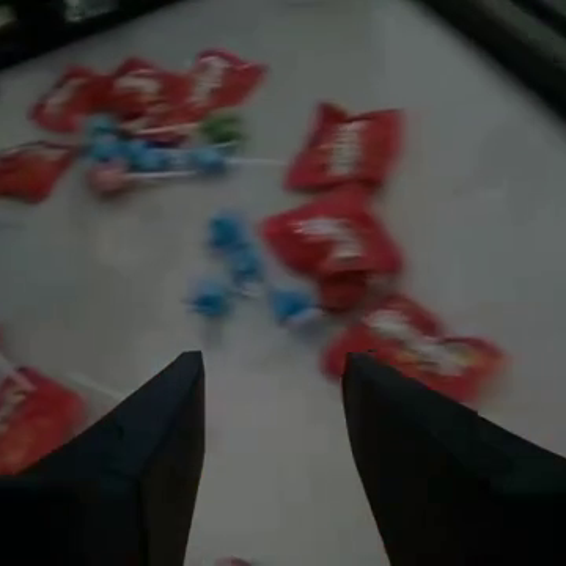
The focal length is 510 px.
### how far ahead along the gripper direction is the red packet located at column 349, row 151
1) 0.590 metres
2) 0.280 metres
2

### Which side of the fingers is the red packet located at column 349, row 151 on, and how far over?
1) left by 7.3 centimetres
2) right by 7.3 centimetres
2

